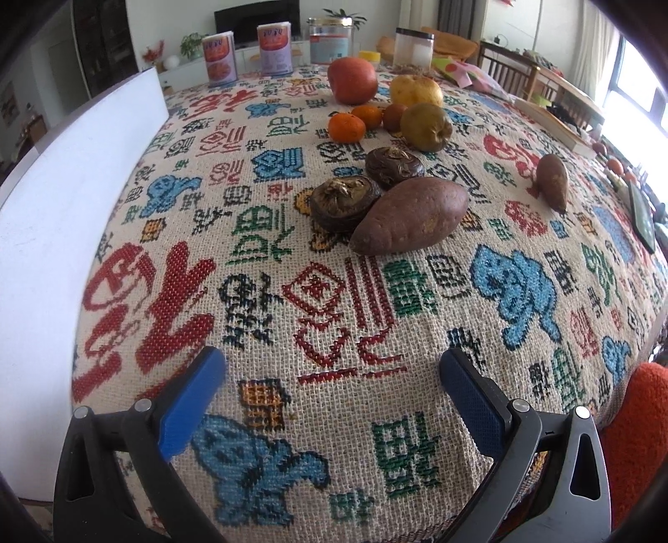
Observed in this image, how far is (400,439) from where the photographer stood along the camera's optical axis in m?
0.092

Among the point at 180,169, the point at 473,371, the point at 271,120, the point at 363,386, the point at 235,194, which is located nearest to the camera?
the point at 473,371

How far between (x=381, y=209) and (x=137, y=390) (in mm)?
159

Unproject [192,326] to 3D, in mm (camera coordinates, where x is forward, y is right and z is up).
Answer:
(120, -72, -26)

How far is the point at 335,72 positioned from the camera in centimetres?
23.7

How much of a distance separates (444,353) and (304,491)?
8.6cm

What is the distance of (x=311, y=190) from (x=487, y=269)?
0.428ft

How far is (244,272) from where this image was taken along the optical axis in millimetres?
139

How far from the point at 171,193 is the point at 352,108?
0.750 ft

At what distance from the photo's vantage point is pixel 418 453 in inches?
3.44

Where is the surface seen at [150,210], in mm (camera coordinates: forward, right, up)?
(170, -149, 54)

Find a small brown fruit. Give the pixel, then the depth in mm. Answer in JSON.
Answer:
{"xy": [395, 117], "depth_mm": 216}

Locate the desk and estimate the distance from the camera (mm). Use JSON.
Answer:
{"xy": [418, 334], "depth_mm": 117}

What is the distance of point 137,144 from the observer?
214mm

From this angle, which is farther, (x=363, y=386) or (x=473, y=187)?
(x=473, y=187)

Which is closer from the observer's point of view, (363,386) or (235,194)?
(363,386)

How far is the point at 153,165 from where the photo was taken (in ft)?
0.701

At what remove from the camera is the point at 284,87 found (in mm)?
335

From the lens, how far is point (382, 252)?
125 mm
